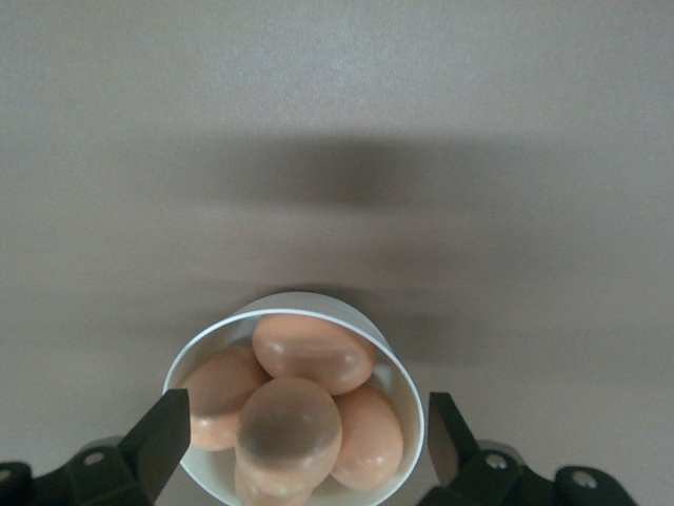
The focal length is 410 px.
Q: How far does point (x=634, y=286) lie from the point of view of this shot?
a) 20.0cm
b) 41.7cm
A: a
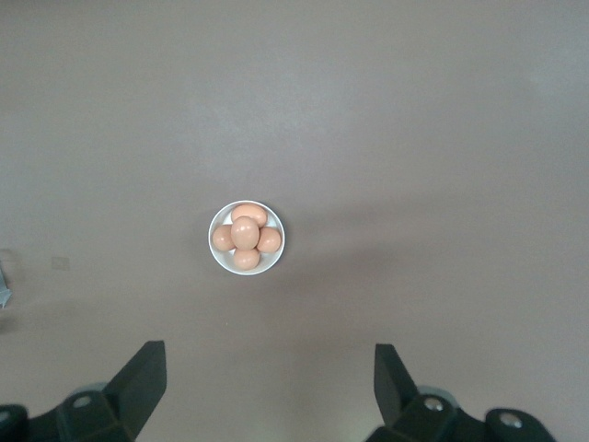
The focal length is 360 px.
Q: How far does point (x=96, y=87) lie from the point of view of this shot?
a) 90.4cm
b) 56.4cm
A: b
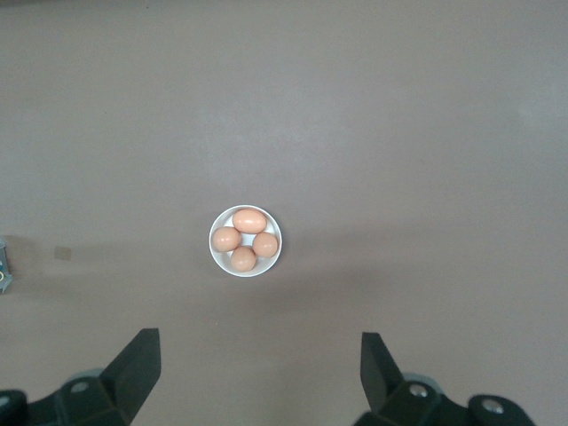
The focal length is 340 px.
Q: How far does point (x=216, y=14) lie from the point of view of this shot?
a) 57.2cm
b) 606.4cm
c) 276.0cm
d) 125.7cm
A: a
